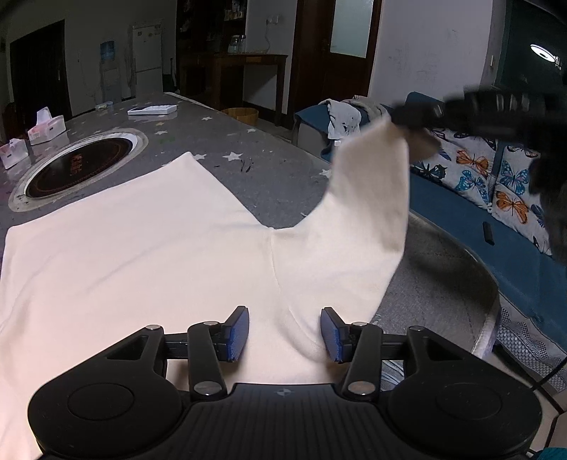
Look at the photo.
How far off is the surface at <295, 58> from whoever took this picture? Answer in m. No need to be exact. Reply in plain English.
The surface at <295, 58> lies at roughly 1.98 metres from the camera.
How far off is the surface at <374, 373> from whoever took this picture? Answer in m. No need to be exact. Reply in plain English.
The camera sees the surface at <374, 373> at a depth of 0.07 metres.
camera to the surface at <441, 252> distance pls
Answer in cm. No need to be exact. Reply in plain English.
The distance from the camera to the surface at <441, 252> is 24 centimetres.
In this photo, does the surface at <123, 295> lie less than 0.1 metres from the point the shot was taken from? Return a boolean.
false
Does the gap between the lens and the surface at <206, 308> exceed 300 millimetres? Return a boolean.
false
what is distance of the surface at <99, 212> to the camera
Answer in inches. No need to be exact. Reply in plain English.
The surface at <99, 212> appears at a camera distance of 9 inches.
